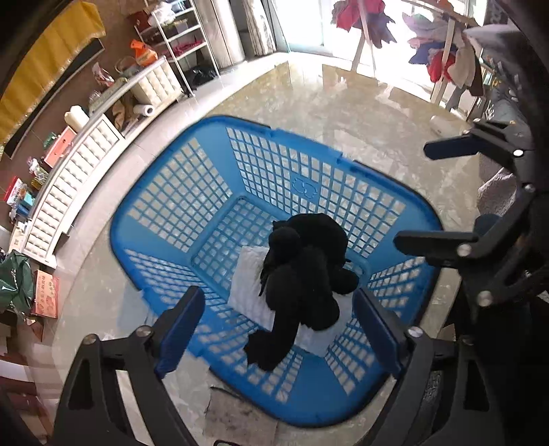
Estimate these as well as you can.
sensor-to-point at [290, 73] distance: 0.448 m
further back: the point at [154, 115] or the white cloth @ [245, 285]: the point at [154, 115]
extra depth of the point at [349, 57] over the point at [364, 152]: 0.895 m
sensor-to-blue basket @ [178, 192] distance: 0.221 m
the black plush toy @ [305, 271] or the point at [384, 243] nearer camera: the black plush toy @ [305, 271]
nearest to cam (the point at [135, 190]|the point at [200, 142]): the point at [135, 190]
